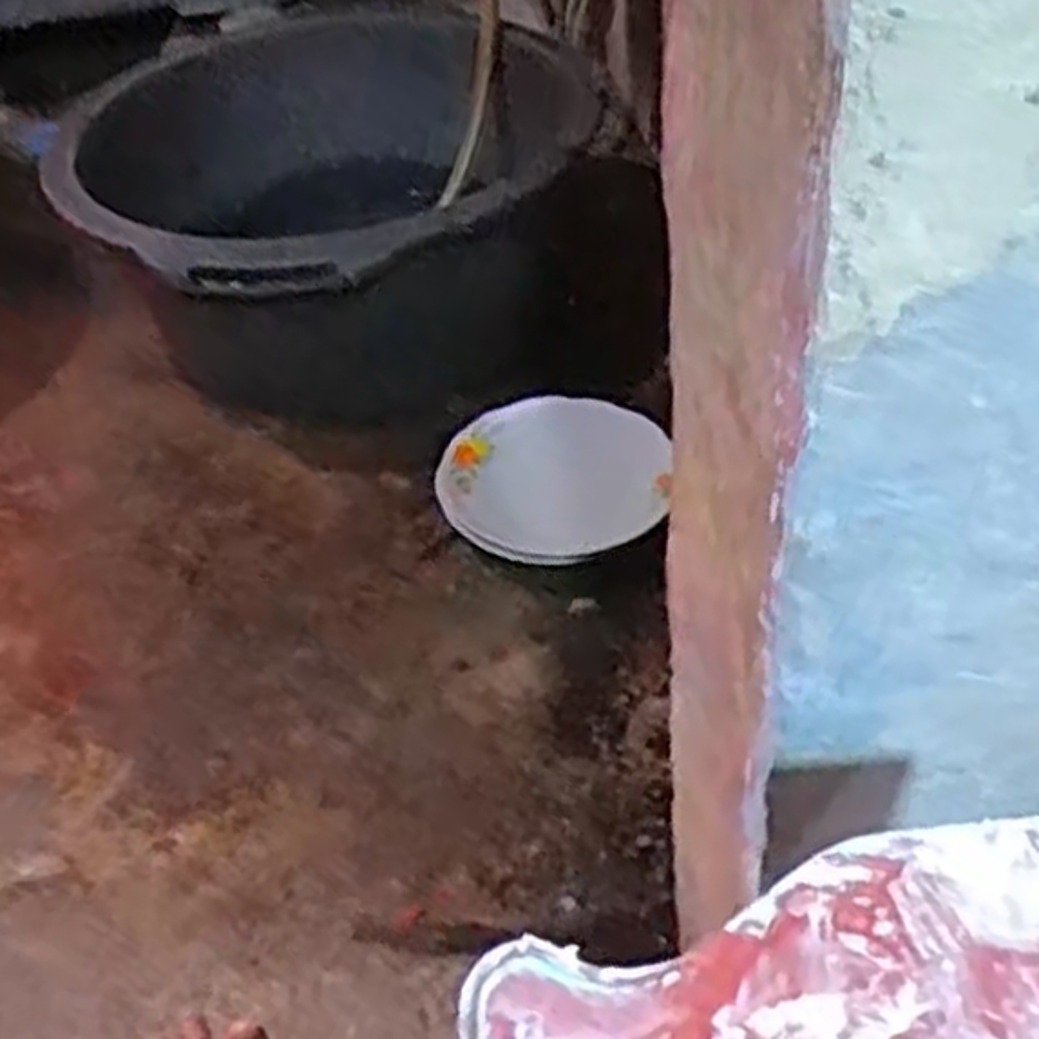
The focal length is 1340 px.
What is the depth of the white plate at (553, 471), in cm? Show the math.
Opposite edges: (435, 470), (671, 468)
Real size: about 21.5 cm
Apparent size = sqrt((671 - 435)^2 + (470 - 468)^2) = 236 px
Distance = focal length * real size / apparent size = 1340 * 21.5 / 236 = 122.1 cm
